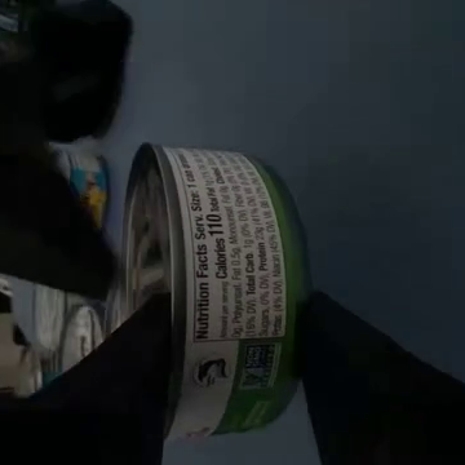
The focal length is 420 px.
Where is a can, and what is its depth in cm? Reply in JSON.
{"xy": [213, 237], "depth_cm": 9.6}
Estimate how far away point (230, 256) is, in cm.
9.5
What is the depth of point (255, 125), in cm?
20.6
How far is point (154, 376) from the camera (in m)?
0.07
